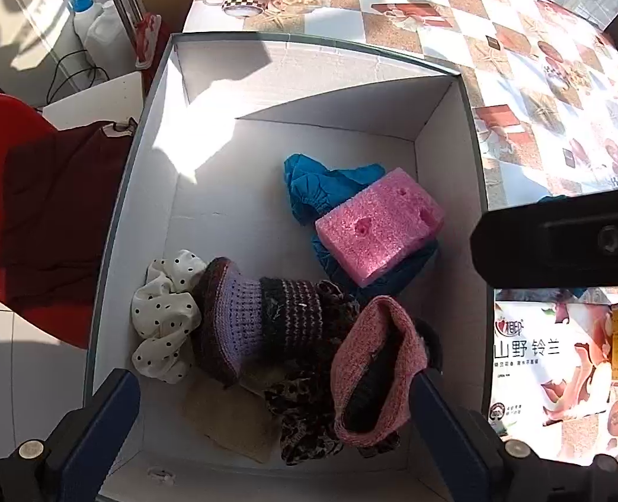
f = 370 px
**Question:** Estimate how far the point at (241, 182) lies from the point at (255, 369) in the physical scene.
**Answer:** About 0.150 m.

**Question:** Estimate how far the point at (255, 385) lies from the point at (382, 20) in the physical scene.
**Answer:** About 0.404 m.

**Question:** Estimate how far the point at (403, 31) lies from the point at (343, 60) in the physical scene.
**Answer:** About 0.198 m.

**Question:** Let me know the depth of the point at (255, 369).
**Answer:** About 0.197 m.

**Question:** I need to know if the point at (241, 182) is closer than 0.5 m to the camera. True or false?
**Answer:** True.

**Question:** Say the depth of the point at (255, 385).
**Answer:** About 0.198 m.

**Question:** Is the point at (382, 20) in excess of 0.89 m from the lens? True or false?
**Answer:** False.

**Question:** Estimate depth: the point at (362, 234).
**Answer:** About 0.217 m.

